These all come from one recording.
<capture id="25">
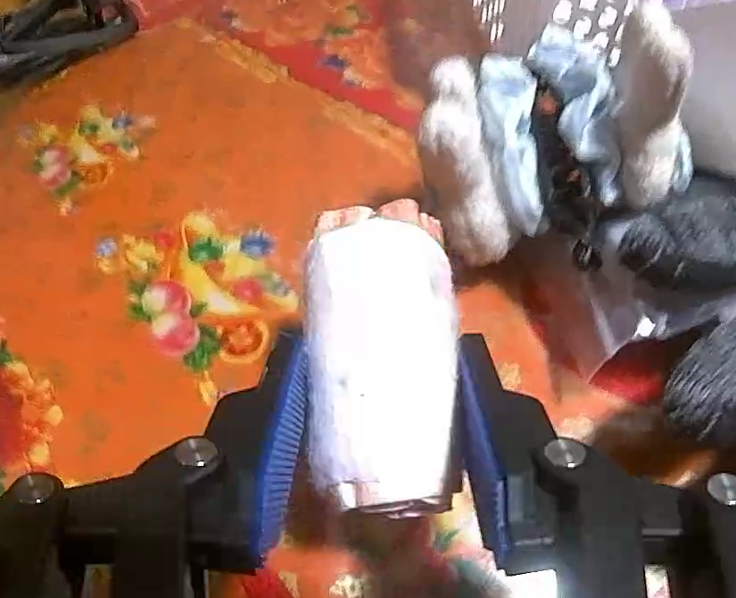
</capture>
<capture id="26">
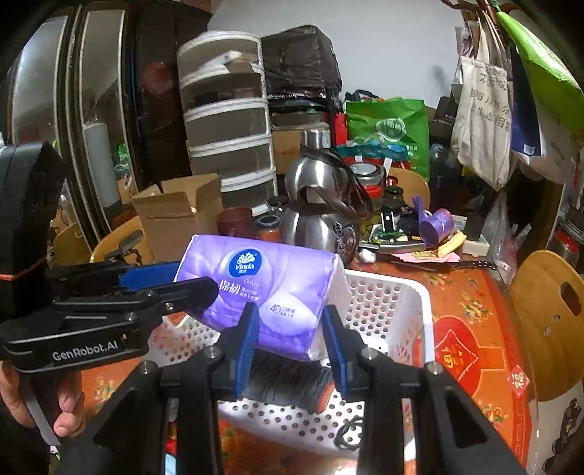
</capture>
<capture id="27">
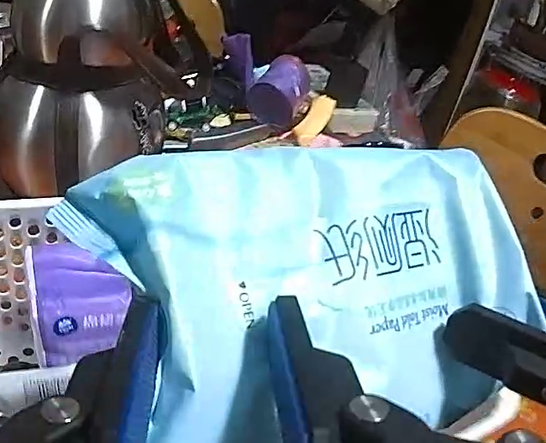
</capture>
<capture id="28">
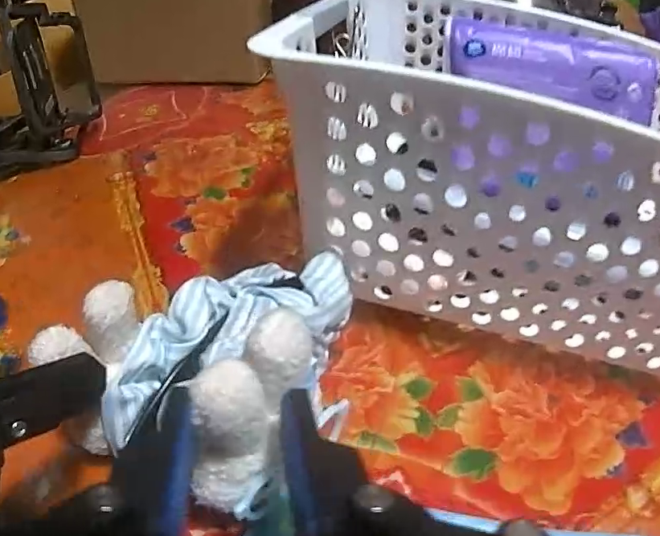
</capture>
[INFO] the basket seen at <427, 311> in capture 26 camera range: 20.2 centimetres
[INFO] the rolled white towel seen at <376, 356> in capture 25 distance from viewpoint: 11.0 centimetres
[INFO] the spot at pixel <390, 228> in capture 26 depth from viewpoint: 49.3 centimetres
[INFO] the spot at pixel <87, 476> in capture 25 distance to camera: 15.1 centimetres
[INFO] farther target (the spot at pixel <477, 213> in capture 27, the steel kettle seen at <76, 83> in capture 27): The steel kettle seen at <76, 83> in capture 27
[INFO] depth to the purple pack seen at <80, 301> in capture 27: 24.6 centimetres
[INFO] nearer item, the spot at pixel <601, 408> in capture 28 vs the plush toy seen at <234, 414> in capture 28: The plush toy seen at <234, 414> in capture 28
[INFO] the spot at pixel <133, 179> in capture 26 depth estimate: 78.4 centimetres
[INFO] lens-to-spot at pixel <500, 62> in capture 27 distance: 205.4 centimetres
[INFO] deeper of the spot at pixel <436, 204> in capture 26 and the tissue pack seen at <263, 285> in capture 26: The spot at pixel <436, 204> in capture 26
